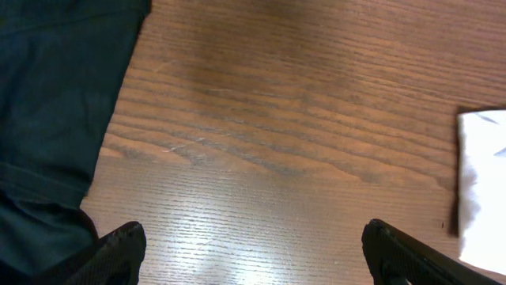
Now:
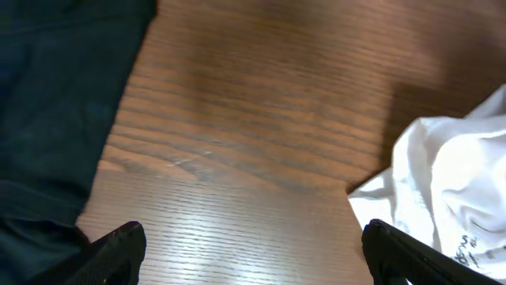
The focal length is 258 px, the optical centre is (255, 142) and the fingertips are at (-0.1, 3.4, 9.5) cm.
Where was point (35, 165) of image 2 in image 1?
[41, 152]
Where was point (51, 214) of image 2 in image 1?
[57, 197]
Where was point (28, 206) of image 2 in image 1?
[36, 190]
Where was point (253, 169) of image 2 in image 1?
[244, 153]
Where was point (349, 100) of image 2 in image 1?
[332, 88]
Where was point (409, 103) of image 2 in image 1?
[389, 89]
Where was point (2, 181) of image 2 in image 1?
[11, 167]
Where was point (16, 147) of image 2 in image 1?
[22, 135]
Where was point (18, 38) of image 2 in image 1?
[22, 34]
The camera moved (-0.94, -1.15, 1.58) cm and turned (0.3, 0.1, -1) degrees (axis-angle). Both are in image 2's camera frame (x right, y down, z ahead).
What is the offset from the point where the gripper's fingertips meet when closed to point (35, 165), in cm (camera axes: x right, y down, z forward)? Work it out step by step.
In image 1: (41, 152)
Lens distortion: small
With the camera's turn undone = (41, 152) rotated by (-0.3, -0.1, 1) degrees = (40, 150)
Parallax in y = 150 - 165 = -15 px
Pixels from centre = 150 - 142 = 8 px
Depth = (focal length * move down - pixels from centre * move ahead) / parallax = (258 * (-1.15) - 8 * 1.58) / (-15) = (-296.7 - 12.64) / (-15) = -309.34 / (-15) = 20.6 cm
Right of the camera ~ -17.8 cm
Down from the camera ~ 1.9 cm
From the fingertips = (right, down, depth) - fingertips = (-17.8, 1.9, 20.6) - (-0.1, 3.4, 9.5) = (-17.7, -1.5, 11.1) cm
Between the fingers? no
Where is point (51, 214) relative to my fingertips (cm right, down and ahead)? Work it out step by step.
In image 1: (57, 197)
Lens distortion: small
With the camera's turn undone = (57, 197) rotated by (-0.3, -0.1, 1) degrees = (55, 195)
Parallax in y = 195 - 214 = -19 px
Pixels from centre = 195 - 142 = 53 px
Depth = (focal length * move down - pixels from centre * move ahead) / parallax = (258 * (-1.15) - 53 * 1.58) / (-19) = (-296.7 - 83.74) / (-19) = -380.44 / (-19) = 20.0 cm
Right of the camera ~ -16.0 cm
Down from the camera ~ 5.6 cm
From the fingertips = (right, down, depth) - fingertips = (-16.0, 5.6, 20.0) - (-0.1, 3.4, 9.5) = (-15.9, 2.2, 10.5) cm
Between the fingers? no
